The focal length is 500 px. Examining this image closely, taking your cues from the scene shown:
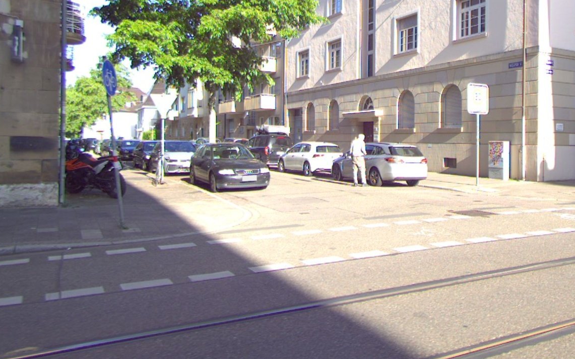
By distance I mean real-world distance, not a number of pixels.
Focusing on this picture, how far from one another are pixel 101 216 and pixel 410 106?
17.5 meters

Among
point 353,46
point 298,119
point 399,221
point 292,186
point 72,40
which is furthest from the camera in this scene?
point 298,119

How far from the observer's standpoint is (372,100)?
26136 mm

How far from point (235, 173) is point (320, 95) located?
17.9 meters

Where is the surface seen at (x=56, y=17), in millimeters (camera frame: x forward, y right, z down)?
(10912, -4908, -3332)

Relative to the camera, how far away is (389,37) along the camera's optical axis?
24.5 meters

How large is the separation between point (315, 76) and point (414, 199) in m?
21.5

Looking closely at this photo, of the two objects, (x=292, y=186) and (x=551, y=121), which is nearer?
(x=292, y=186)

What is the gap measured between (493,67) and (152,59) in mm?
12611

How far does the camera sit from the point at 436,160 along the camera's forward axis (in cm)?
2177

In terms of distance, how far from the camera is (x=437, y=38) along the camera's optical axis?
21277 mm

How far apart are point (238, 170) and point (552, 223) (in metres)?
8.68

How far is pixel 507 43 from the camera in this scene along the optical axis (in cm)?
1781

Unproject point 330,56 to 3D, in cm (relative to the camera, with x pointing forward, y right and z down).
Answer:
(3097, 277, -755)

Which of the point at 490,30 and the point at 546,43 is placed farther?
the point at 490,30

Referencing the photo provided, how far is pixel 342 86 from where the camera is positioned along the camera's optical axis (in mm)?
28819

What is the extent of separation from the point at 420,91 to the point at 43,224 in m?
17.8

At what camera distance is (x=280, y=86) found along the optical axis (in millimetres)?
36924

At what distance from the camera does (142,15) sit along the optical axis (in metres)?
18.0

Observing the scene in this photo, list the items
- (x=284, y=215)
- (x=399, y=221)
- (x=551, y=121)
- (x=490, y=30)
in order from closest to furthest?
(x=399, y=221), (x=284, y=215), (x=551, y=121), (x=490, y=30)

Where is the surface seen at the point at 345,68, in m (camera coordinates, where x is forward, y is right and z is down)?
(28.49, 3.43, -6.22)

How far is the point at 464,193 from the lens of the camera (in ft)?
43.9

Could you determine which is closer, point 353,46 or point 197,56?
point 197,56
